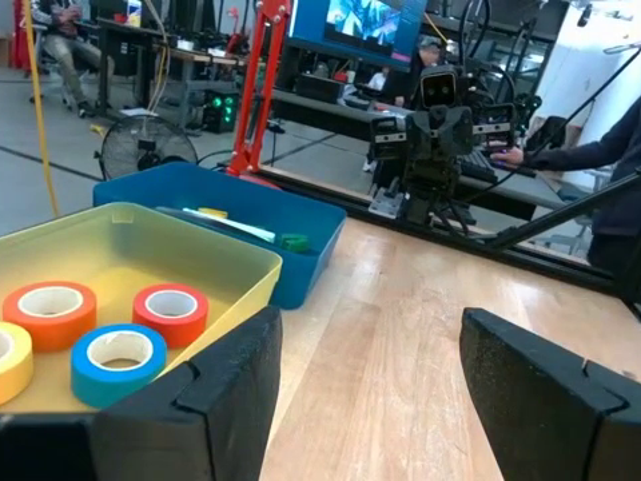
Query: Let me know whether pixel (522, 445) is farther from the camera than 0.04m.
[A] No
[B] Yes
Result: B
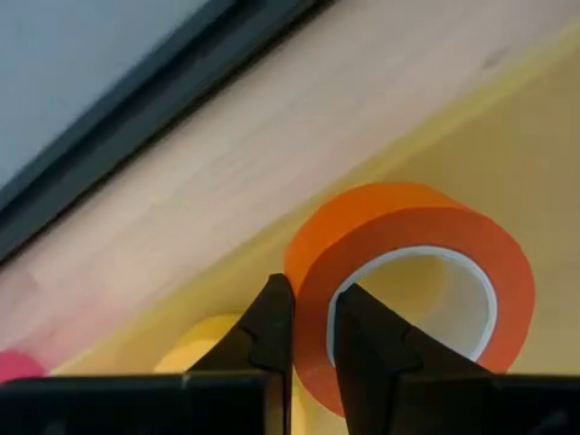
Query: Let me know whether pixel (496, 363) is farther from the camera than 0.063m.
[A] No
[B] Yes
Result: B
